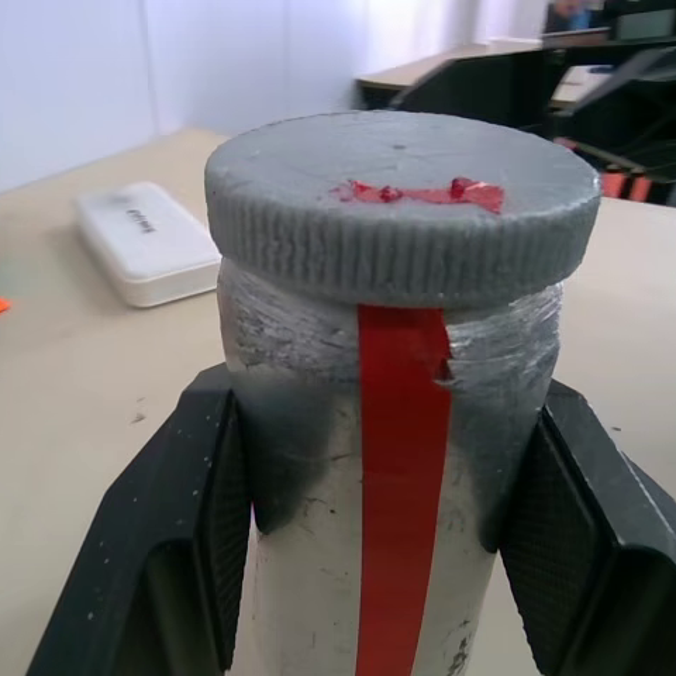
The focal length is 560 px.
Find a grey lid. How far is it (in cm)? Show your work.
Pixel: (279, 218)
Endpoints: (207, 195), (592, 223)
Apparent size = √((592 - 207)² + (223 - 195)²) = 386 px
True size ≈ 4.4 cm
Depth = focal length · true size / apparent size = 560 · 4.4 / 386 = 6.4 cm
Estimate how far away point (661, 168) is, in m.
0.124
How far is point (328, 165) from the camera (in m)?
0.068
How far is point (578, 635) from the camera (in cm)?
6.3
